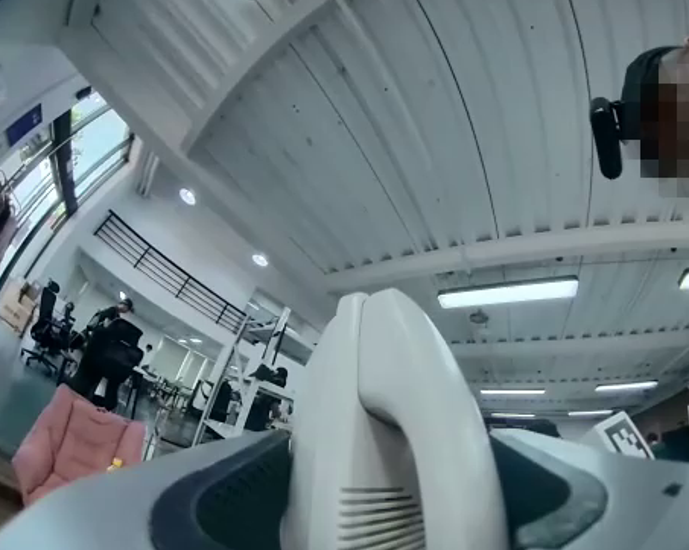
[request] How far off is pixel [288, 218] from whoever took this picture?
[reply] 234 cm.
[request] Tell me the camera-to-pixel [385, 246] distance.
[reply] 222 cm.
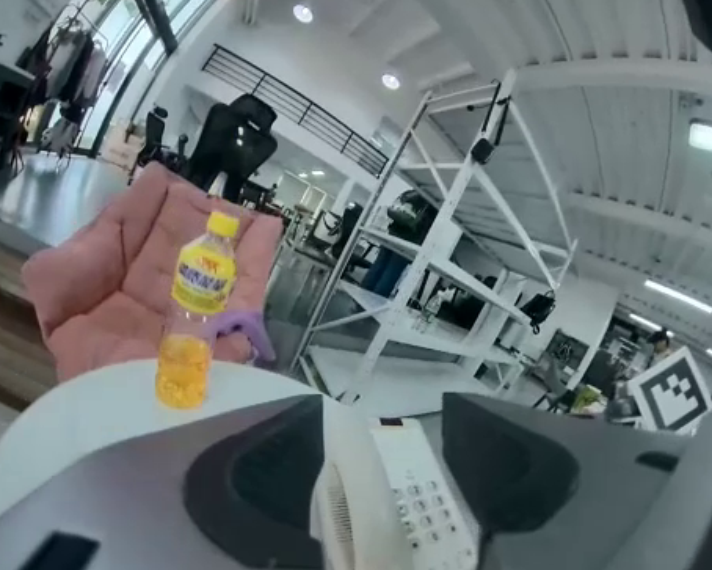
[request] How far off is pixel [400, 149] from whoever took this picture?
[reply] 130 cm.
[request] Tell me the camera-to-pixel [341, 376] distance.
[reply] 138 cm.
